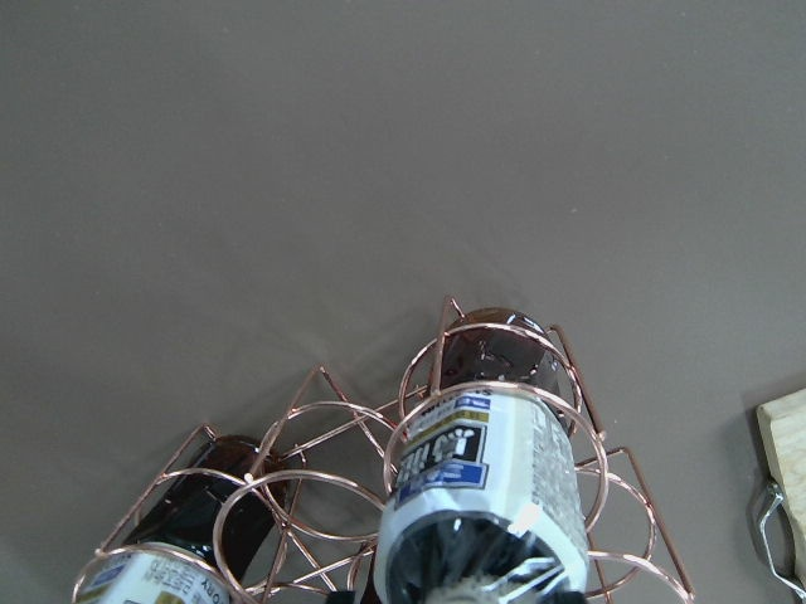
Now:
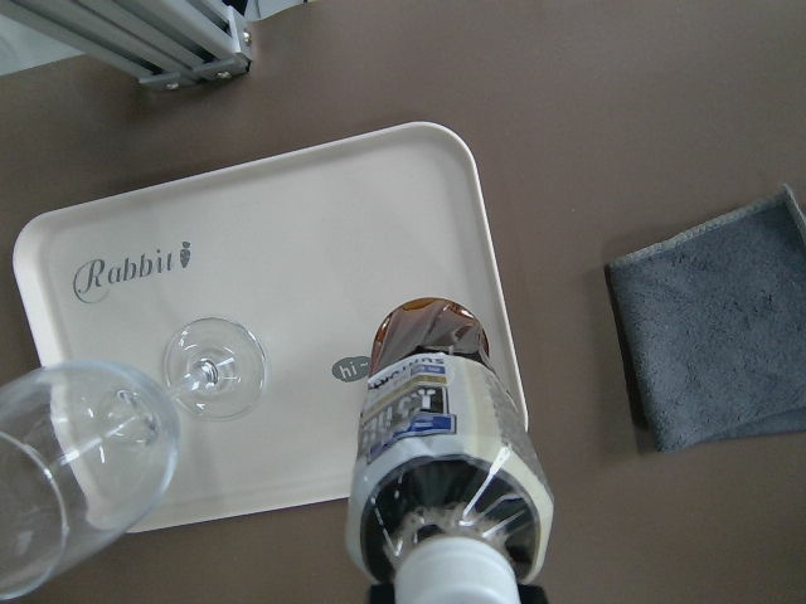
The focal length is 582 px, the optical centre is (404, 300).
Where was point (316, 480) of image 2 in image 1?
out of view
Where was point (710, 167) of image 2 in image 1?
out of view
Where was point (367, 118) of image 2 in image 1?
out of view
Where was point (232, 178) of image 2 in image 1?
out of view
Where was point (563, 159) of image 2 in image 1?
out of view
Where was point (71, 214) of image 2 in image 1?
out of view
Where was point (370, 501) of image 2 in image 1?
moved
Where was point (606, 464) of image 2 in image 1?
out of view
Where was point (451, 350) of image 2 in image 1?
moved
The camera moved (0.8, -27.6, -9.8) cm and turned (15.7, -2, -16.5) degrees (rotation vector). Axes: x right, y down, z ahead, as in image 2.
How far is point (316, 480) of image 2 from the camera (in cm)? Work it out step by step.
In image 1: out of view, so can't triangulate
Depth ~ 39.0 cm
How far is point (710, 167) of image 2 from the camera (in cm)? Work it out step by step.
In image 1: out of view, so can't triangulate
Depth ~ 34.5 cm
